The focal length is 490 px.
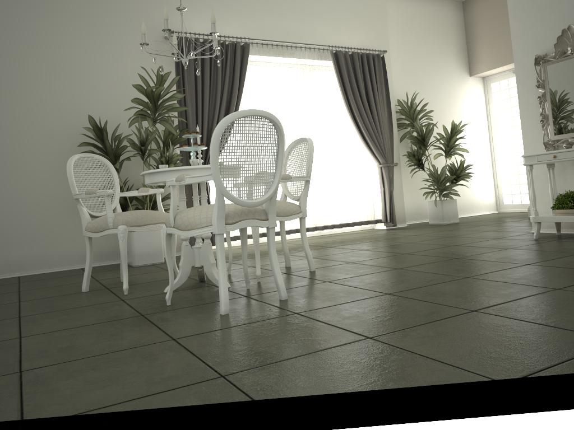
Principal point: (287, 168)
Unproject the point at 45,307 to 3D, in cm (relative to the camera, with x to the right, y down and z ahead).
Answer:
(-154, 89, 316)

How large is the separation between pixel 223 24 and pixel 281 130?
4.07 meters

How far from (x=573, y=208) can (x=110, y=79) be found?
494 cm

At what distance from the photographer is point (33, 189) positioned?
17.1ft

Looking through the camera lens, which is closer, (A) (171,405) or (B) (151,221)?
(A) (171,405)

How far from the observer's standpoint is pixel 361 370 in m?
1.59

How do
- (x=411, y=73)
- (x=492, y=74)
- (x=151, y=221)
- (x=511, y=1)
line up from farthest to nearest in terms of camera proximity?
(x=492, y=74) > (x=411, y=73) > (x=511, y=1) > (x=151, y=221)

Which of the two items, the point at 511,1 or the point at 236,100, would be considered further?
the point at 236,100

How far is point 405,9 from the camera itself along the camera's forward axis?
838cm

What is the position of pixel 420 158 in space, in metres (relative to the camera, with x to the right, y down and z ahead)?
(2.04, -0.15, 7.56)

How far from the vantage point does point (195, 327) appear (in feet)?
7.65

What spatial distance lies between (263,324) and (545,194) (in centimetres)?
401

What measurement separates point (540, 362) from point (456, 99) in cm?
778

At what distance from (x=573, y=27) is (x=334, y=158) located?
3256 millimetres

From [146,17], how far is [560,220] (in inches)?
196

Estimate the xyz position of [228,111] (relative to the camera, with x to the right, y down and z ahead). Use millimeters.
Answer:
(-729, -705, 6163)

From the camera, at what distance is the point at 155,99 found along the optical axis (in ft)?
16.8

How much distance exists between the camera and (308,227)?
670 centimetres

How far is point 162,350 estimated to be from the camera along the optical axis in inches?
78.7

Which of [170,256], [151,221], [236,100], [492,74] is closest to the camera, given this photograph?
[170,256]

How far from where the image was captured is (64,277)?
464 centimetres

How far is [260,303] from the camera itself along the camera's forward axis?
275 centimetres

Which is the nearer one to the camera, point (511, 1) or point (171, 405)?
point (171, 405)
